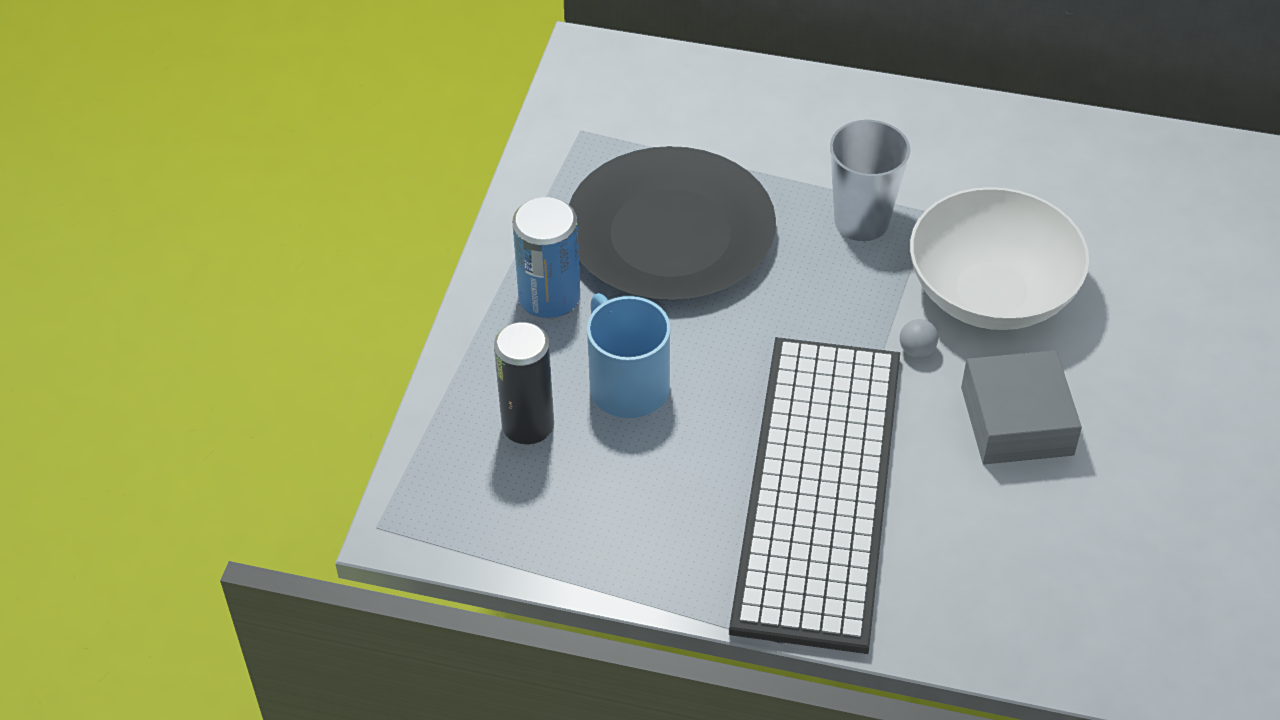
- distance from camera to the plate at (x=672, y=222): 2.2 m
- camera depth of the can at (x=546, y=257): 2.0 m
- estimated 3D distance, the point at (x=834, y=182) to the can at (x=546, y=257): 0.3 m
